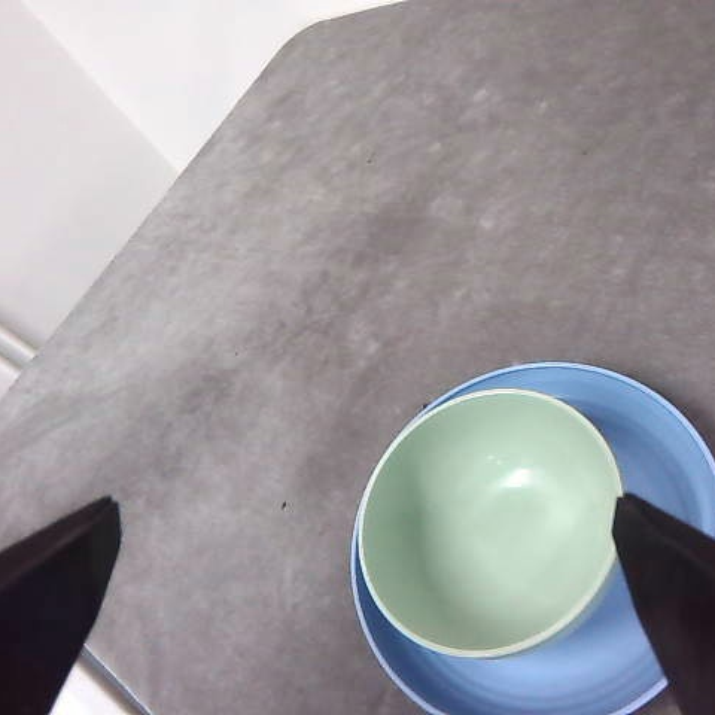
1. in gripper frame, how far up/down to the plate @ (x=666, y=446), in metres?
You'd move 0.097m down.
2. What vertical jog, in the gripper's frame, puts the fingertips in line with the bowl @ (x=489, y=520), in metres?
It's 0.149m down.
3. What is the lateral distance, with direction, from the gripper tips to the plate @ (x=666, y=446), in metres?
0.154m right or so.
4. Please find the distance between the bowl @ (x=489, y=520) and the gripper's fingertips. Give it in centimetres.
The fingertips are 26.8cm from the bowl @ (x=489, y=520).
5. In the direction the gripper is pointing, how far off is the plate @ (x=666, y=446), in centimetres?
20.2cm.
